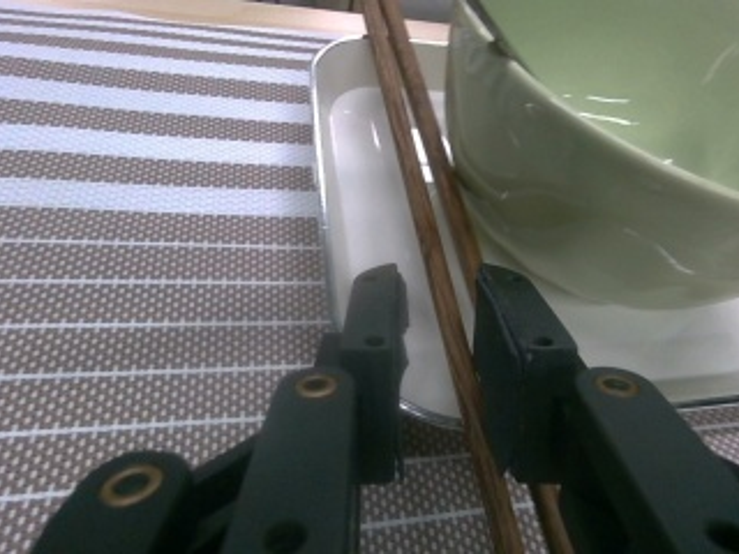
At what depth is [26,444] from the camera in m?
0.105

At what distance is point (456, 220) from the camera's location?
0.426 ft

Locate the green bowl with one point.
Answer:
(663,162)

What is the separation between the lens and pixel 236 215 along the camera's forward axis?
0.150 meters

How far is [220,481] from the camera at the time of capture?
0.215 ft

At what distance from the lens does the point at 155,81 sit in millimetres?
180

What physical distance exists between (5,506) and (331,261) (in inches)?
3.29

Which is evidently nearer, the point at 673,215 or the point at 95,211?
the point at 673,215

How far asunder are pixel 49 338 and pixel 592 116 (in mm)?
181

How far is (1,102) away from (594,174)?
0.176m

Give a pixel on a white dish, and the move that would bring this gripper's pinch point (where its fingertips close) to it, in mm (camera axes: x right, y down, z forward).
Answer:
(363, 139), offset (-17, -55, 66)

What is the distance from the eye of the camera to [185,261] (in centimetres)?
13.7

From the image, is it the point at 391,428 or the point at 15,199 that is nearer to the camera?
the point at 391,428

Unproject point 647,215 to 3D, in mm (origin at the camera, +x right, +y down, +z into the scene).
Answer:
(54, -12, 94)

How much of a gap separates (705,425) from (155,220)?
0.164 meters

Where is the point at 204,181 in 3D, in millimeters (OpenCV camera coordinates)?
(-51, -30, 156)

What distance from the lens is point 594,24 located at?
0.160 meters

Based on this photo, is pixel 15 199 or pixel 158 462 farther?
pixel 15 199

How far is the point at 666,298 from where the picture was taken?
12.1cm
